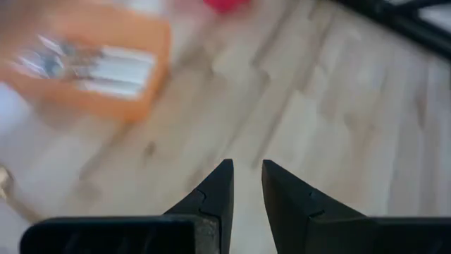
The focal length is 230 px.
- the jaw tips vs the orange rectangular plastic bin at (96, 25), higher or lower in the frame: lower
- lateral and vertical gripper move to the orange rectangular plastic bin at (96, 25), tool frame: 19 centimeters left, 8 centimeters up
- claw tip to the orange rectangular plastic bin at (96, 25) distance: 32 centimeters
